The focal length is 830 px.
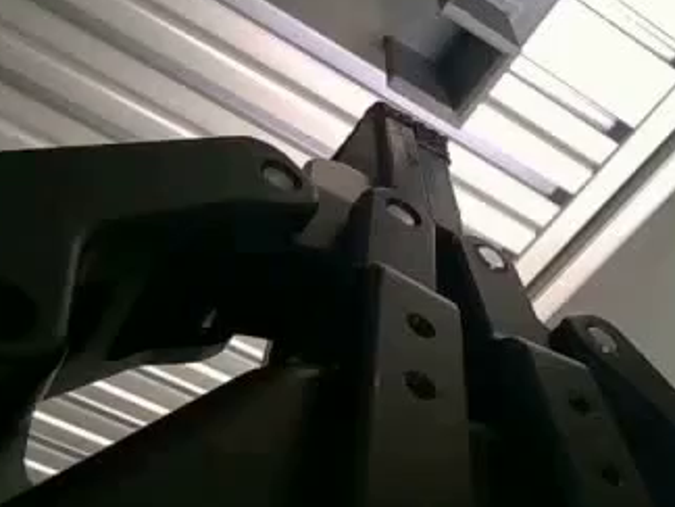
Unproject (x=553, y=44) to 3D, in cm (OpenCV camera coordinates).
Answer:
(8.8, -8.5, 32.8)

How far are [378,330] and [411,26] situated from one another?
25.1 cm

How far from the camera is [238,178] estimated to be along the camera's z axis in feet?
0.332

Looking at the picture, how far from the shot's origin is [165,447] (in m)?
0.073

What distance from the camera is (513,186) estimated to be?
0.369m

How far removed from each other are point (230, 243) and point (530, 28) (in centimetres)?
25.0

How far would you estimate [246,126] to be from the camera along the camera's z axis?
0.353 meters

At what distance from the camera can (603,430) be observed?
88mm

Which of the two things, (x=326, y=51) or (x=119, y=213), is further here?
(x=326, y=51)

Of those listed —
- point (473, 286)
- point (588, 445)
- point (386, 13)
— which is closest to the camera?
point (588, 445)

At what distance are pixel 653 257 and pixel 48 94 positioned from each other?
1.265 meters

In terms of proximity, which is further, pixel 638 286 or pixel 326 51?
pixel 638 286

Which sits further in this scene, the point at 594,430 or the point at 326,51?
the point at 326,51

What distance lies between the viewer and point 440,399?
82 mm

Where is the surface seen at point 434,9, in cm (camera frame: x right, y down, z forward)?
(3.8, -9.5, 31.3)

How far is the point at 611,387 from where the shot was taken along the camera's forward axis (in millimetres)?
106

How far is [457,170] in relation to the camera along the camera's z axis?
36.4cm

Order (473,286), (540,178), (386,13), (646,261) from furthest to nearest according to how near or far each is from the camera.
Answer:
(646,261), (540,178), (386,13), (473,286)

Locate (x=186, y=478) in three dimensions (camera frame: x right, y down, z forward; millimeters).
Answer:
(-12, 19, 71)

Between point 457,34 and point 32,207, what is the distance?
0.858 ft

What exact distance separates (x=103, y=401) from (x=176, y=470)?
40.2 cm

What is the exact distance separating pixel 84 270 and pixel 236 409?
0.022 m

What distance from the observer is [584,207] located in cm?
37.4
